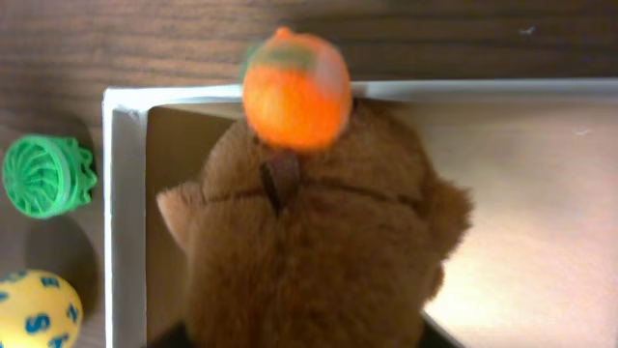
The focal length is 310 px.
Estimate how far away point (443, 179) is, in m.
0.156
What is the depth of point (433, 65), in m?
0.153
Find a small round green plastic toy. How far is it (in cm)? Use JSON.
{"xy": [48, 175], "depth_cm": 18.6}
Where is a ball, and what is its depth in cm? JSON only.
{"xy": [42, 313], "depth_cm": 18.0}
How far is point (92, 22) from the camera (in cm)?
20.0
